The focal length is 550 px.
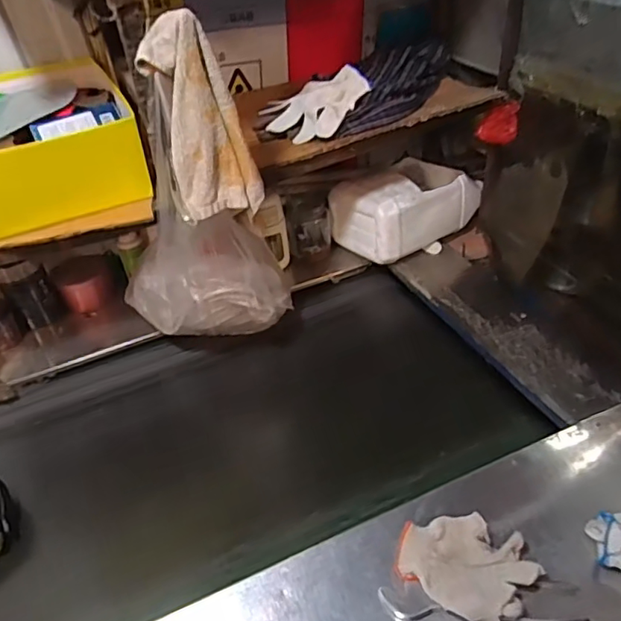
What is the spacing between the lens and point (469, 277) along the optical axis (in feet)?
3.432

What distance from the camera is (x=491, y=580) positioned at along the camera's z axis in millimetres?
568

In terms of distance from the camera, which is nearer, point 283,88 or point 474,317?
point 474,317

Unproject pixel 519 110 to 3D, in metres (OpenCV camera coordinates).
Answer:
(0.351, -0.335, 0.931)

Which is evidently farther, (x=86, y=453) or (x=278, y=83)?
(x=278, y=83)

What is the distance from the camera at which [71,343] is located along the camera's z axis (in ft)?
3.443

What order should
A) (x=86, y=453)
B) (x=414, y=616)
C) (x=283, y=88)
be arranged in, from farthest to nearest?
1. (x=283, y=88)
2. (x=86, y=453)
3. (x=414, y=616)

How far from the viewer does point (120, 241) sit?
1063 millimetres

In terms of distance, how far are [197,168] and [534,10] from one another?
0.565 m

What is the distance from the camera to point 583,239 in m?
0.995

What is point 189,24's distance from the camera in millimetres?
605

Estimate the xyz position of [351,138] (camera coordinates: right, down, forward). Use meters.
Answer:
(0.063, -0.266, 0.857)

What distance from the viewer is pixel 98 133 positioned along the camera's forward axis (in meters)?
0.720

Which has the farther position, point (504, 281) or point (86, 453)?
point (504, 281)

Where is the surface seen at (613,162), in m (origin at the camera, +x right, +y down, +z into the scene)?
(0.448, -0.219, 0.821)

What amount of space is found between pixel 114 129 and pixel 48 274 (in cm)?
39.6

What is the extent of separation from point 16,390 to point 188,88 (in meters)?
0.573

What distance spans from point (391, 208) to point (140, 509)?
635mm

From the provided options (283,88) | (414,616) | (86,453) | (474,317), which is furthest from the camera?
(283,88)

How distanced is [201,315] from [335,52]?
1.873 ft

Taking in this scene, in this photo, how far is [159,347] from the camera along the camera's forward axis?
94.5 cm

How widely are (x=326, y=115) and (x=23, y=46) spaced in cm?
47.1

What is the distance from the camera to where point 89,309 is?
41.06 inches
